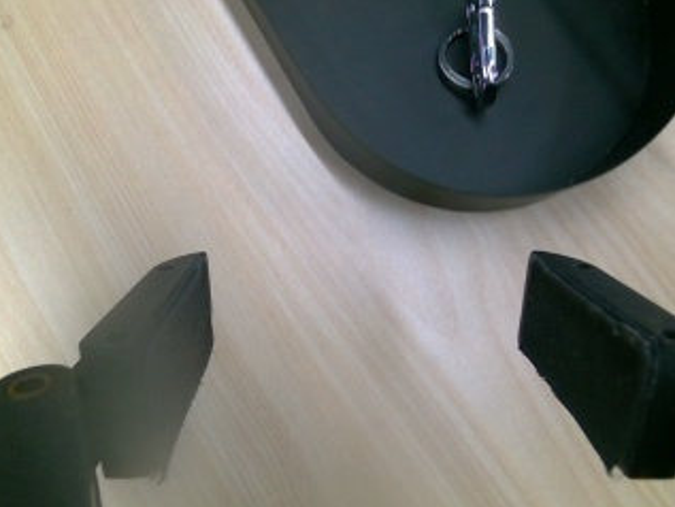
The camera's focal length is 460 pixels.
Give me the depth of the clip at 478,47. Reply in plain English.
About 18.4 centimetres.
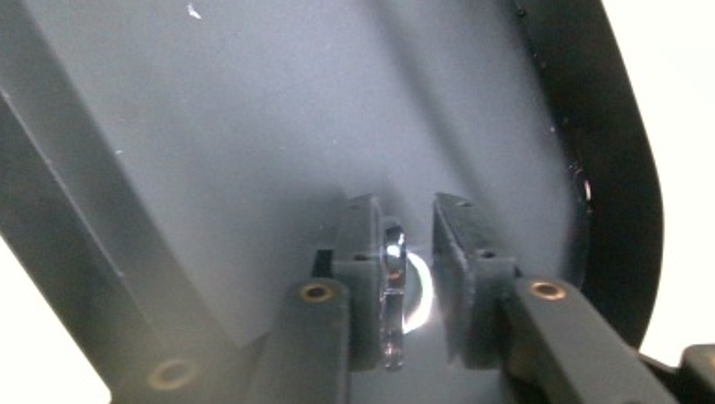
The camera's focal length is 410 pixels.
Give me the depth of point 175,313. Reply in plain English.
About 12.6 centimetres.
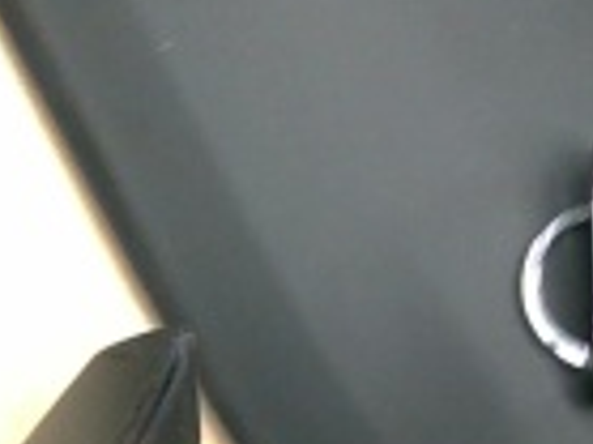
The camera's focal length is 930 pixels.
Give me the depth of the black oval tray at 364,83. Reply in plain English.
About 17.2 centimetres.
